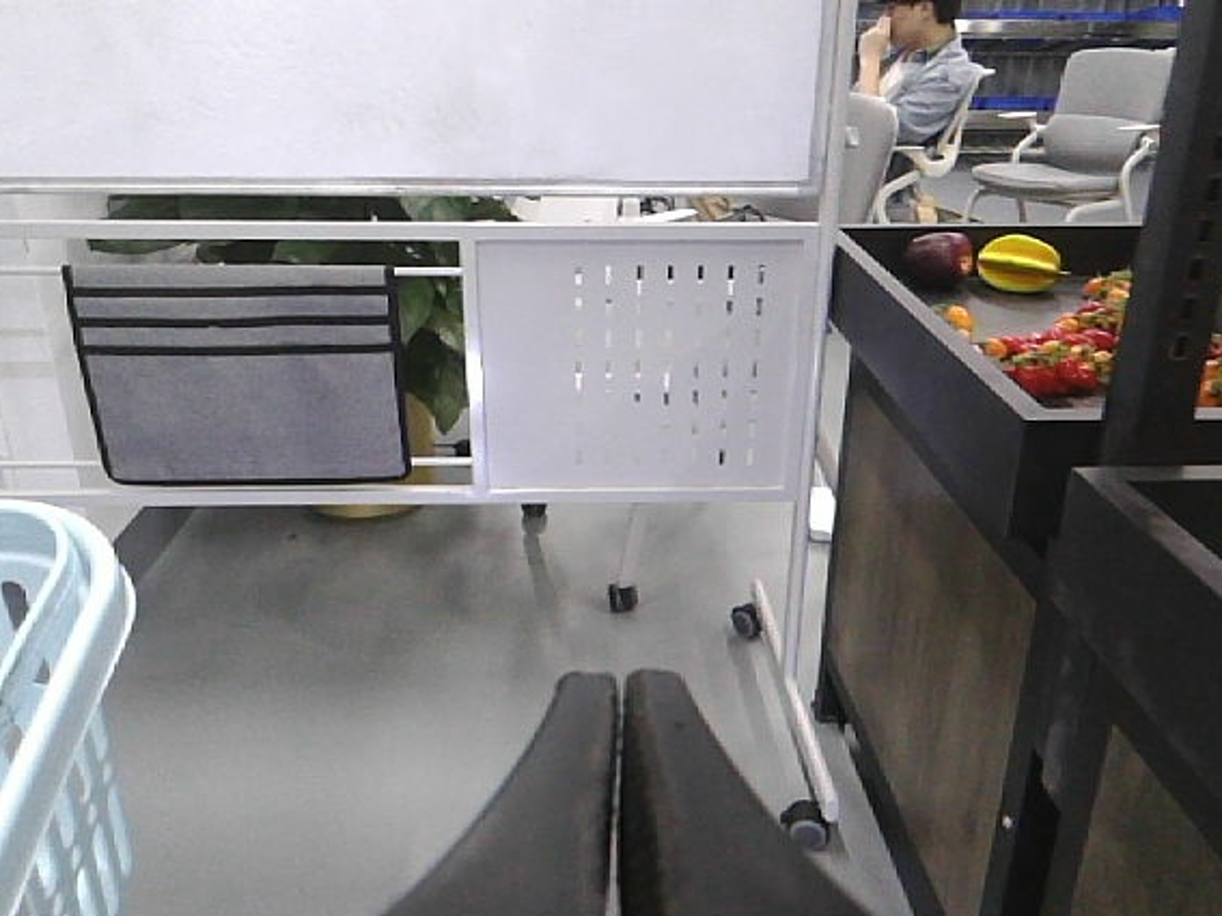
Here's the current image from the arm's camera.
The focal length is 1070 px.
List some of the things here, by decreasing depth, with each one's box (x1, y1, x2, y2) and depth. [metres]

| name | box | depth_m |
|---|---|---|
| gray cloth | [65, 265, 409, 485] | 1.408 |
| yellow fruit | [976, 233, 1063, 293] | 1.386 |

